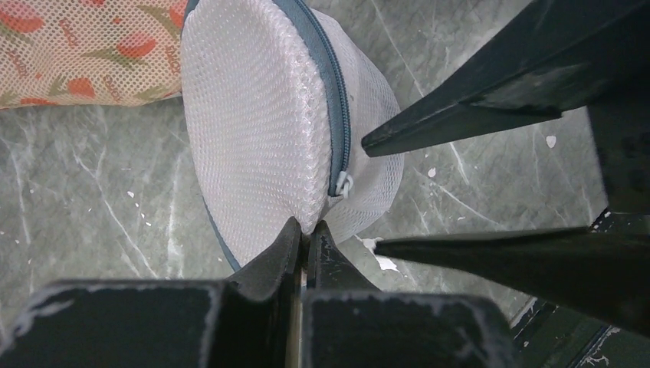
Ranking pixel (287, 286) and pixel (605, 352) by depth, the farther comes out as pixel (605, 352).
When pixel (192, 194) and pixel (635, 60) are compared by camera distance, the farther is pixel (192, 194).
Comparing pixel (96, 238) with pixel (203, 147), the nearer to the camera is pixel (203, 147).
